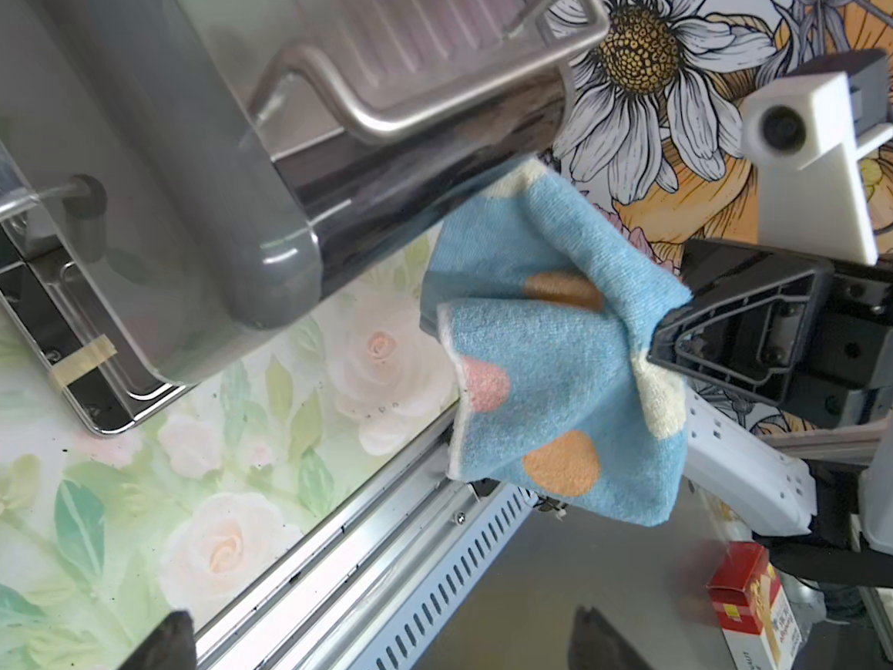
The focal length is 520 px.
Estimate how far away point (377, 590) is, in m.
0.41
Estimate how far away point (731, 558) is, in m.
0.73
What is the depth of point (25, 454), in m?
0.30
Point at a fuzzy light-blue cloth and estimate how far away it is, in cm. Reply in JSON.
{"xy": [545, 303], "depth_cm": 26.2}
